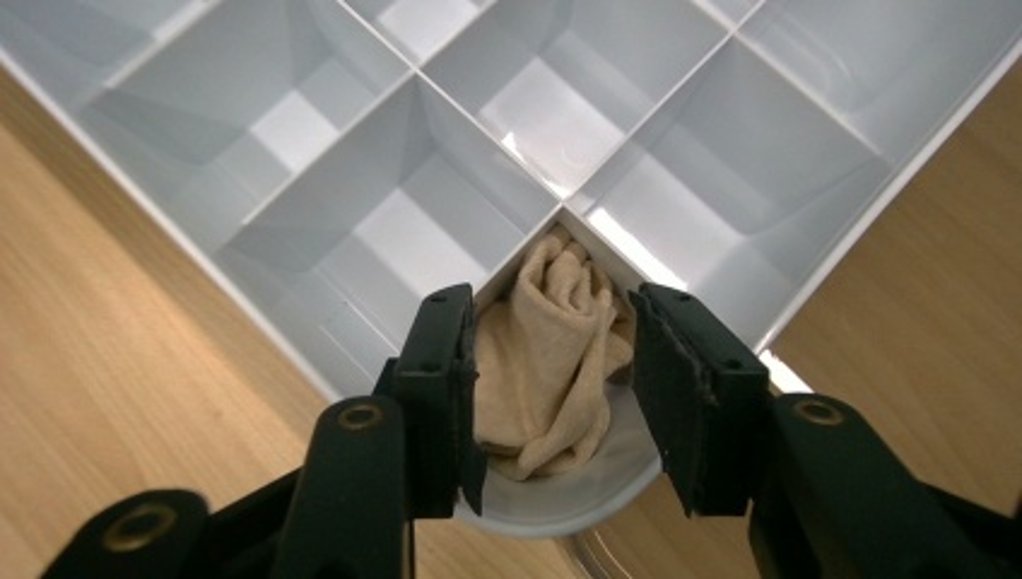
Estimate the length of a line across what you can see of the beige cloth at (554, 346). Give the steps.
True span ≈ 7.3 cm
Opposite edges: (554, 227), (554, 474)
Span in the image = 474 - 227 = 247 px
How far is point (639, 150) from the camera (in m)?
0.196
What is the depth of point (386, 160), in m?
0.184
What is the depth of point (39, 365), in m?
0.198
